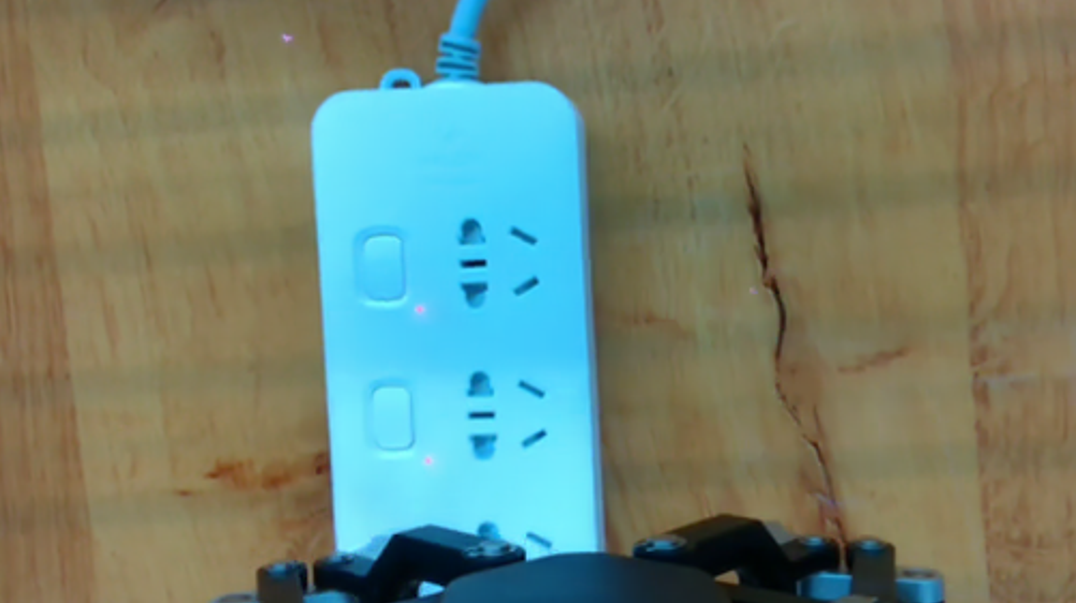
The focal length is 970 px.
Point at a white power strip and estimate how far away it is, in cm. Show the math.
Location: (452, 164)
Edges: (323, 321), (589, 308)
Span in pixels = √((589 - 323)² + (321 - 308)²) = 266 px
True span ≈ 7.4 cm
Distance from the camera = focal length · true span / span in pixels = 970 · 7.4 / 266 = 27.0 cm
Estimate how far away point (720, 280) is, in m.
0.290
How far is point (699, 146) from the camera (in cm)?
28.8
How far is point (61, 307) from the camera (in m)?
0.306
